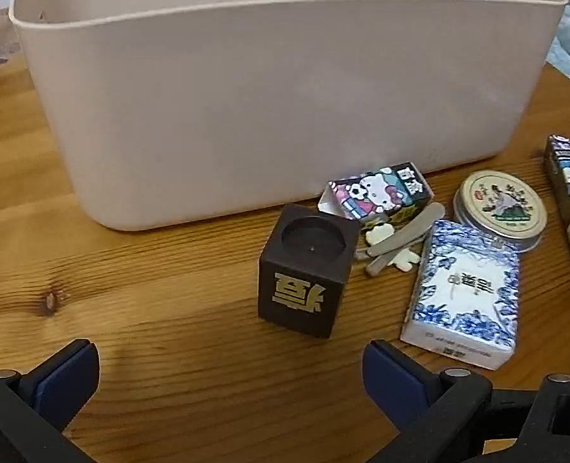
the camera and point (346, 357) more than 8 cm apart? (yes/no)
Yes.
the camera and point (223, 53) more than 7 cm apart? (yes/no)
Yes.
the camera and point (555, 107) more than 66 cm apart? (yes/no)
No.
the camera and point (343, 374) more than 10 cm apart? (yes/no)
Yes.
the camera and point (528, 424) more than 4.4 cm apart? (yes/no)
Yes.
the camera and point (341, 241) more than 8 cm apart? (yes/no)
Yes.
